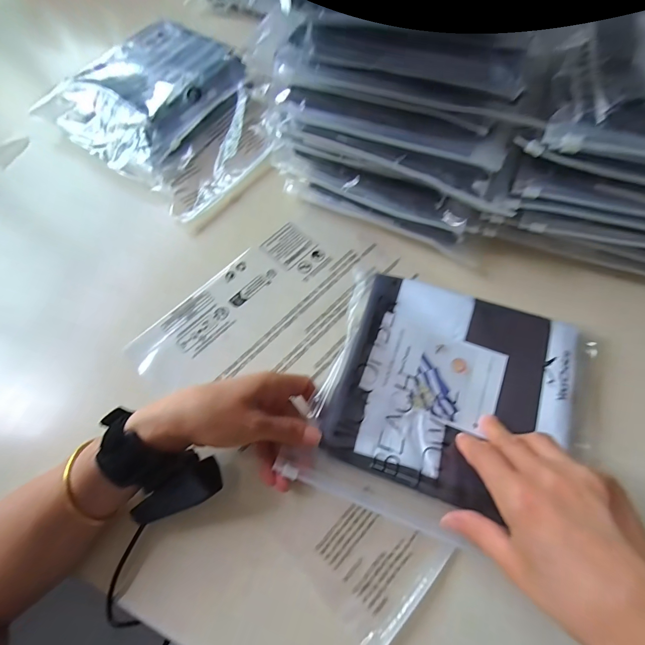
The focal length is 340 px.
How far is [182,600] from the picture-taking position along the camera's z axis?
10.38 inches

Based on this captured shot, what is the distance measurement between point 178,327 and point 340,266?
193mm

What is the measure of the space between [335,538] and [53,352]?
50.25 inches

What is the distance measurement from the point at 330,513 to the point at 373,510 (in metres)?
0.037

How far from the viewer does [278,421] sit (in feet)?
0.880

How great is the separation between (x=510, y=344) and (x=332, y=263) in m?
0.203

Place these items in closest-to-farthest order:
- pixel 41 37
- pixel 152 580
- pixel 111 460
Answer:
pixel 111 460, pixel 152 580, pixel 41 37

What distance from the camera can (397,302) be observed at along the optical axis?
34.3 centimetres

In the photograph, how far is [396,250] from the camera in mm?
398

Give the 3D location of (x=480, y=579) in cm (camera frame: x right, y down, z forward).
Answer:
(12.1, 19.8, 26.4)

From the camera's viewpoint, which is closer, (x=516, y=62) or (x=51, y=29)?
(x=516, y=62)

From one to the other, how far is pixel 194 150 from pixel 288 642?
1.770 feet

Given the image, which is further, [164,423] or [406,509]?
[406,509]

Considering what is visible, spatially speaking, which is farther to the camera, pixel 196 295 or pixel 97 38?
pixel 97 38

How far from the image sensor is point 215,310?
38.0 centimetres

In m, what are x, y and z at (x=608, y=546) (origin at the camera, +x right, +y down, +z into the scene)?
(0.146, 0.115, 0.175)

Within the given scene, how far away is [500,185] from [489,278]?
0.103 metres

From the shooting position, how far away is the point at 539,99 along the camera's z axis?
28.3cm

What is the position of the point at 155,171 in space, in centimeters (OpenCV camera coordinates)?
(-22.7, -20.5, 46.6)

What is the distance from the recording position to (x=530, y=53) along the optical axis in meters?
0.250

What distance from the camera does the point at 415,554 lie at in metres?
0.270

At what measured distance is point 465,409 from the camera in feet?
0.997

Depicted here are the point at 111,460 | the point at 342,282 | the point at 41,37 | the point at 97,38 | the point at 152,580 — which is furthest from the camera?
the point at 97,38
